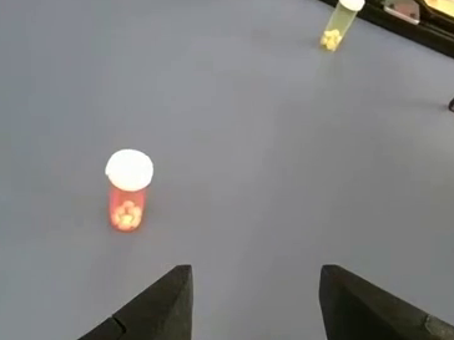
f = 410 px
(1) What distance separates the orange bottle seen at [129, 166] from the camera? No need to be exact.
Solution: 24 centimeters from the camera.
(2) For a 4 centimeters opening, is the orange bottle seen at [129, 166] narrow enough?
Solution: yes
